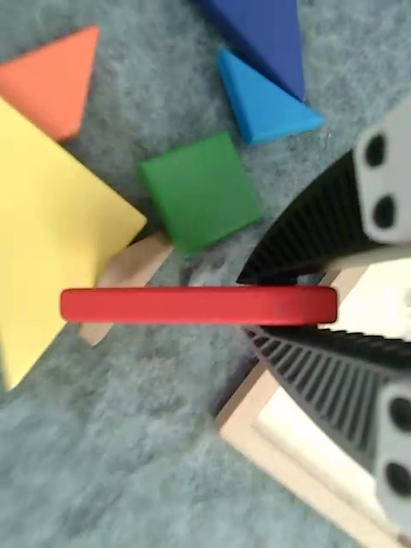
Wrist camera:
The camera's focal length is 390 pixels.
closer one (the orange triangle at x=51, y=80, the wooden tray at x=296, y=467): the orange triangle
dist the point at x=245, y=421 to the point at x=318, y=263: 83 millimeters
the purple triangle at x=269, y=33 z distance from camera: 145 millimeters
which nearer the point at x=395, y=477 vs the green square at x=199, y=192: the point at x=395, y=477
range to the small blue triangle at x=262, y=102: 146 millimeters
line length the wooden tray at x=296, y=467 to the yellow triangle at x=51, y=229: 129 millimeters
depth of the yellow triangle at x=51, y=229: 119 millimeters
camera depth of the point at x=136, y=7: 138 millimeters
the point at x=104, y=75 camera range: 135 millimeters
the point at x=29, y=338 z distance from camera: 120 millimeters
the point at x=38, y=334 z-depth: 121 millimeters
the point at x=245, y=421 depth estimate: 151 millimeters
